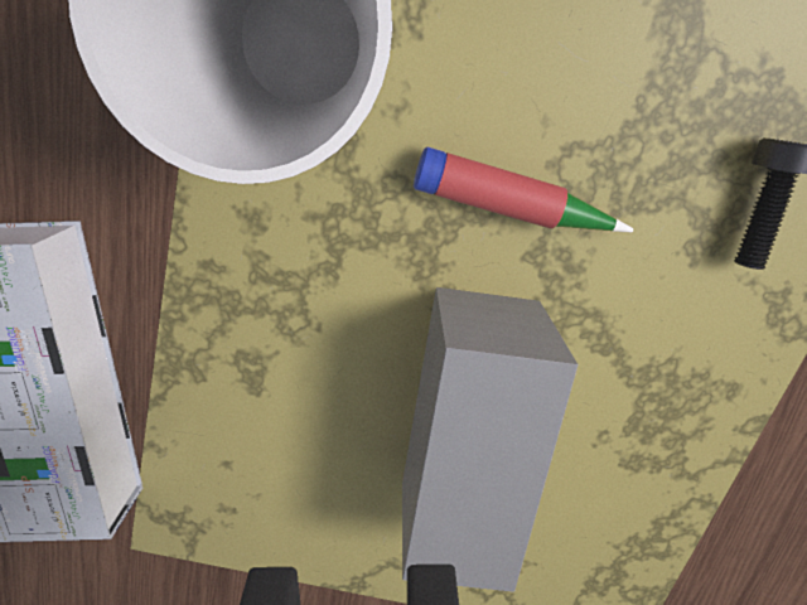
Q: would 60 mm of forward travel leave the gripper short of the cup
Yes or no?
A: yes
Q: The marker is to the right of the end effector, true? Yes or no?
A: yes
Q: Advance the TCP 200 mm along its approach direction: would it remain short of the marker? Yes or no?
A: no
